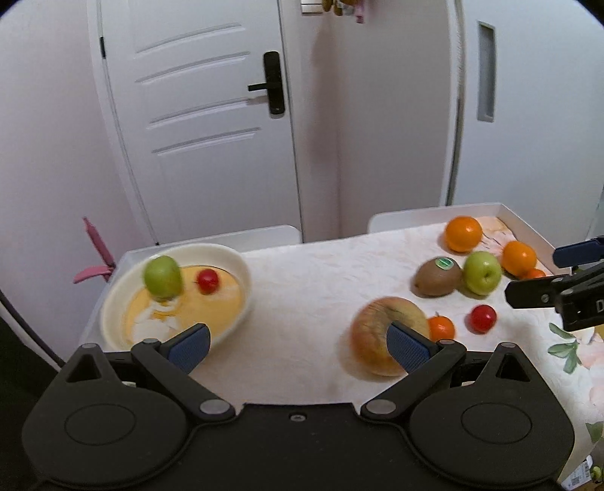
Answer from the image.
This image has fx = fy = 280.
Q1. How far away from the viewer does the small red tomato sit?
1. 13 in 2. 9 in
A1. 1

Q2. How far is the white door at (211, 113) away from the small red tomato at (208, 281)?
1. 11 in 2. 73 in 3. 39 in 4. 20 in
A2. 3

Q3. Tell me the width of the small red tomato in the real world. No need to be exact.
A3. 1 in

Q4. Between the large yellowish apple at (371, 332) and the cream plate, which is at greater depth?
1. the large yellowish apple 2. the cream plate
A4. 2

